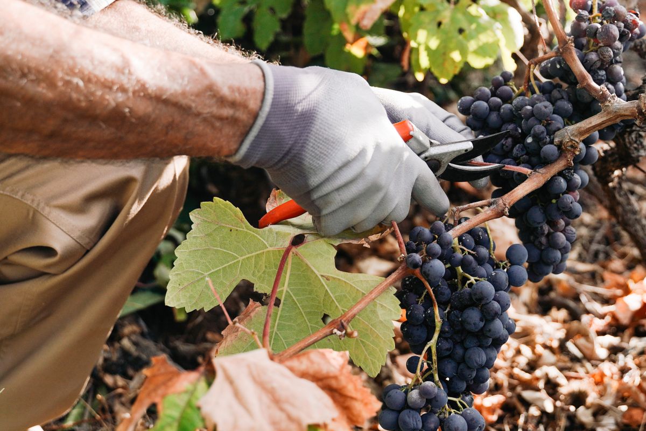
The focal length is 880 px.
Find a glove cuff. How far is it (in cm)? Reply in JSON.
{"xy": [258, 118], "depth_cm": 62.6}
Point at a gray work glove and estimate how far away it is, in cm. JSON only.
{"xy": [336, 151], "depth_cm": 64.6}
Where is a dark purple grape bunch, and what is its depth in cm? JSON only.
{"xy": [537, 154], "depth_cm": 69.3}
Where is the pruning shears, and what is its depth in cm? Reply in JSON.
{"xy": [430, 154], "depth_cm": 68.9}
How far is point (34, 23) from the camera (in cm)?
56.7
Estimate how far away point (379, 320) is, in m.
0.665
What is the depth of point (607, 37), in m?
0.670
